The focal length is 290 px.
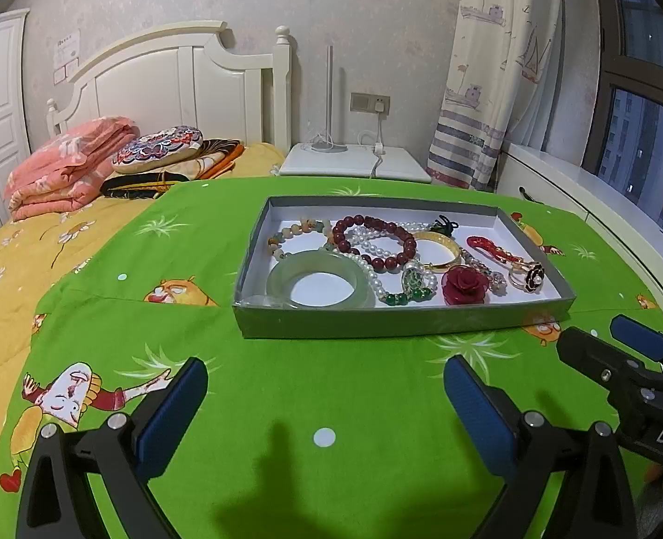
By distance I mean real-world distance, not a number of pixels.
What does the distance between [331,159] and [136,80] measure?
1088 millimetres

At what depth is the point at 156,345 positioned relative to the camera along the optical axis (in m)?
0.181

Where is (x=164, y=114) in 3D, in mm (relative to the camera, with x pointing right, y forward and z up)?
(-804, 1074, 761)

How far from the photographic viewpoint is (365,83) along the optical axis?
107.0 centimetres

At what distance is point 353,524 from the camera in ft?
0.334

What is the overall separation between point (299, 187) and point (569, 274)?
39.6cm

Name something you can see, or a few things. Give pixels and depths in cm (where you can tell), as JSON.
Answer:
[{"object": "small dark green ornament", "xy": [446, 226], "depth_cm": 29.9}, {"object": "white headboard", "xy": [178, 71], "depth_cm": 94.6}, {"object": "patterned curtain", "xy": [495, 80]}, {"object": "white nightstand", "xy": [355, 161], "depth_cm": 100.9}, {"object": "pale green jade bangle", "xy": [322, 284]}, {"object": "deep red fabric rose", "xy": [464, 284], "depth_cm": 21.7}]

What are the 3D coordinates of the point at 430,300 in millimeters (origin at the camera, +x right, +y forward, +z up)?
(82, 228, -25)

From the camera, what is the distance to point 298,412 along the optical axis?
155 millimetres

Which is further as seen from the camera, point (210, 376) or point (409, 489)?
point (210, 376)

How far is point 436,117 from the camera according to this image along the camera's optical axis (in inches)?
44.97

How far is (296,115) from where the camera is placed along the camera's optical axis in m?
1.161

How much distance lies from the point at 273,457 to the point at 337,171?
904 mm

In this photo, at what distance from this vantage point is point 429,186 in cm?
44.4

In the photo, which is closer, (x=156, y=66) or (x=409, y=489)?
(x=409, y=489)

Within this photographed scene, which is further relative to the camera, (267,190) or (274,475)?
(267,190)

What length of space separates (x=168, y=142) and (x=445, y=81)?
1.181 meters

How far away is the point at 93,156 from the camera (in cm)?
82.1
